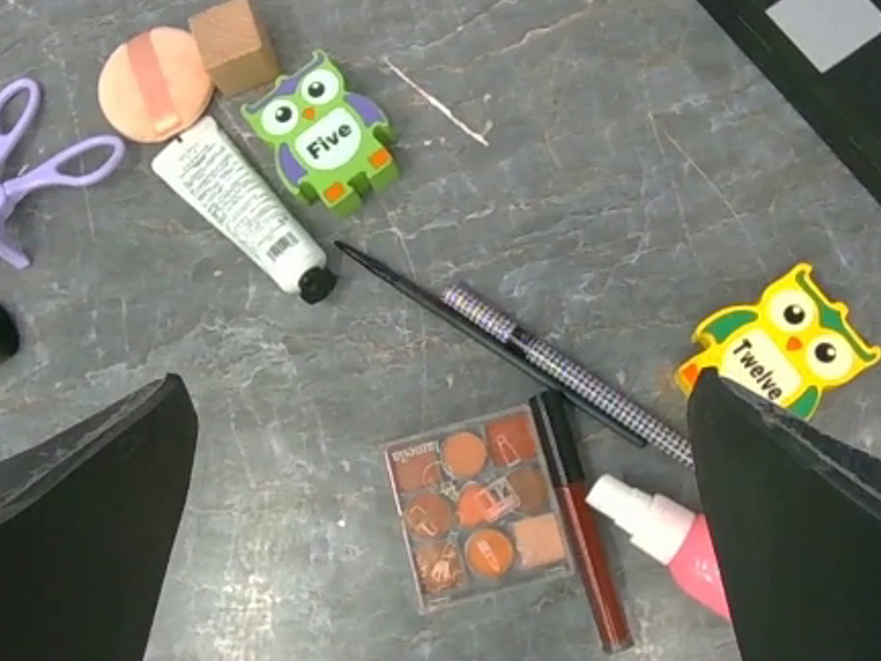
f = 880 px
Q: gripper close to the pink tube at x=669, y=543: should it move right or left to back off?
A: Left.
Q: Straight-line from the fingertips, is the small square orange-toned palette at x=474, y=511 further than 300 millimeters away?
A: No.
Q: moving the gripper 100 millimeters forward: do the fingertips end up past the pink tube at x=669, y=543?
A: Yes.
